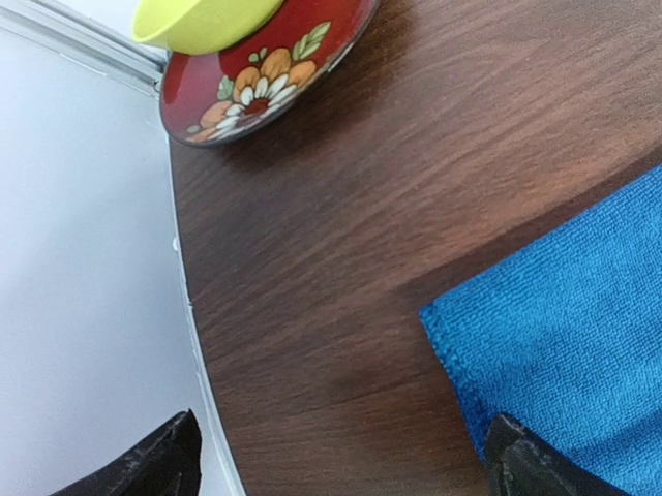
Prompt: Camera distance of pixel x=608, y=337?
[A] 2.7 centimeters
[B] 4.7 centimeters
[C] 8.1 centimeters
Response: [C]

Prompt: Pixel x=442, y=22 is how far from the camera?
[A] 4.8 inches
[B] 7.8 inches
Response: [A]

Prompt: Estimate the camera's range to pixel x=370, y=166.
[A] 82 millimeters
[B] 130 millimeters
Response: [B]

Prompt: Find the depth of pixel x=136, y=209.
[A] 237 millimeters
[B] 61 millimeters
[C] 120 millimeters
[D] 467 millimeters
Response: [A]

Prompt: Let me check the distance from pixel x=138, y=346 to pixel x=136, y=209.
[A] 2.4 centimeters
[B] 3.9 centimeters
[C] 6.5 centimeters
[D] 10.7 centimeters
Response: [D]

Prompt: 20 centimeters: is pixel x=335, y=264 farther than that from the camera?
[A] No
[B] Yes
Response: [A]

